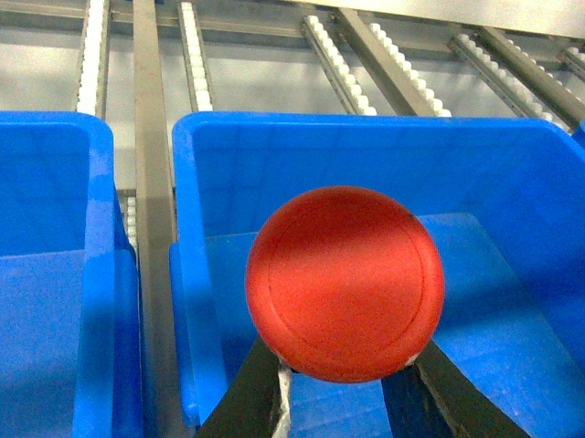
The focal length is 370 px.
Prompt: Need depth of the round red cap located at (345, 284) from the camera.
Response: Approximately 0.066 m

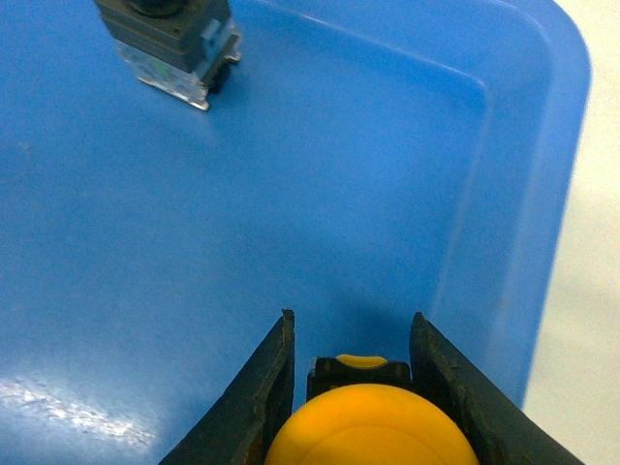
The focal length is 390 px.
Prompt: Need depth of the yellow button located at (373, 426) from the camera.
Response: Approximately 0.066 m

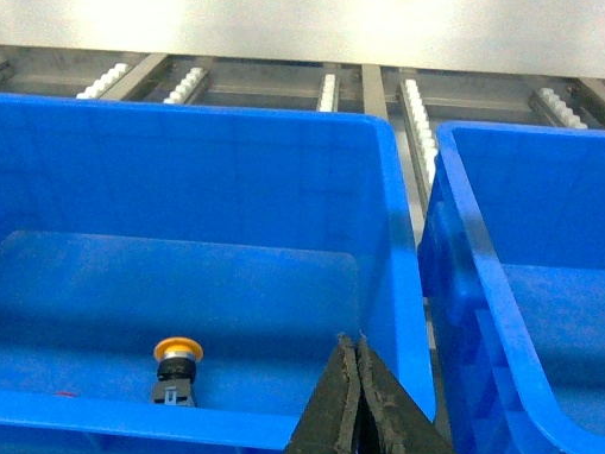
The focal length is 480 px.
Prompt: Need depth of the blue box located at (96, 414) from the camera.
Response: Approximately 0.190 m

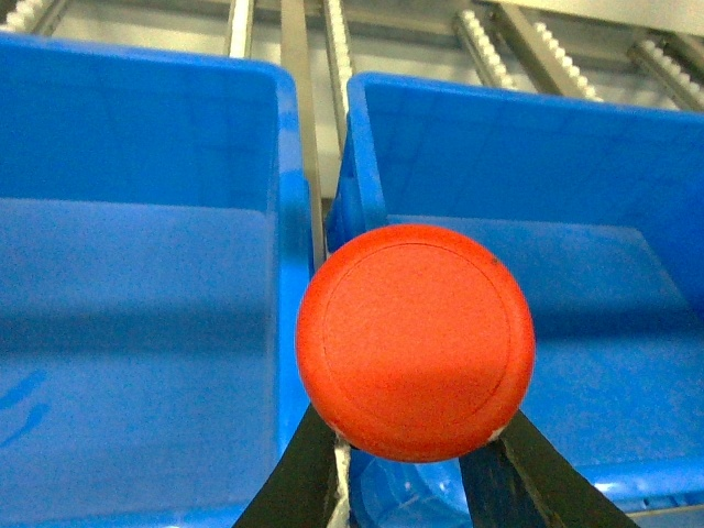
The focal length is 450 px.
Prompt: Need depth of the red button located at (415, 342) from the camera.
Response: Approximately 0.066 m

